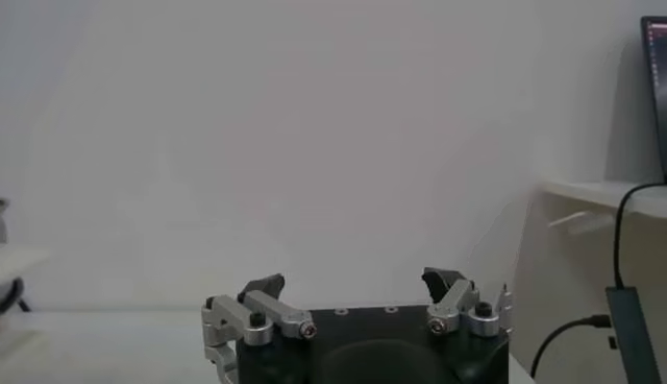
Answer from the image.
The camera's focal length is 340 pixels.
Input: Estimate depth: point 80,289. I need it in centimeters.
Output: 55.8 cm or so.
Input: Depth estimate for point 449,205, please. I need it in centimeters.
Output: Its depth is about 54.6 cm.
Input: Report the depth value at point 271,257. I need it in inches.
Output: Roughly 22.1 in from the viewpoint.
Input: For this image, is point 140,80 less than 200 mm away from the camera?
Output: No
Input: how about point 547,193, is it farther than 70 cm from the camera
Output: No
